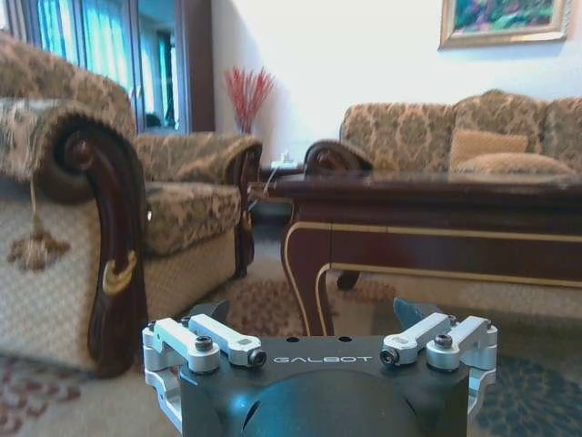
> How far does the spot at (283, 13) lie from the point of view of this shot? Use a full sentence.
Seen from the camera, the spot at (283, 13) lies at a depth of 2.78 m.
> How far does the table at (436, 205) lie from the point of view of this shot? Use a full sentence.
Seen from the camera, the table at (436, 205) lies at a depth of 0.72 m.
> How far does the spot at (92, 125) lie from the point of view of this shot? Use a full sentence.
Seen from the camera, the spot at (92, 125) lies at a depth of 0.75 m.
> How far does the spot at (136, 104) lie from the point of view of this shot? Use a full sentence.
Seen from the camera, the spot at (136, 104) lies at a depth of 2.75 m.
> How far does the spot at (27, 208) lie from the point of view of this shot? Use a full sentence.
Seen from the camera, the spot at (27, 208) lies at a depth of 0.77 m.
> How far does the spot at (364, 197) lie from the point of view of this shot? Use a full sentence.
Seen from the camera, the spot at (364, 197) lies at a depth of 0.74 m.
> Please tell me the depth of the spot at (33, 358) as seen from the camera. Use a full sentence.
Measured from the camera, the spot at (33, 358) is 0.88 m away.
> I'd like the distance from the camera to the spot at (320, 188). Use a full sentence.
The z-distance from the camera to the spot at (320, 188) is 0.76 m.
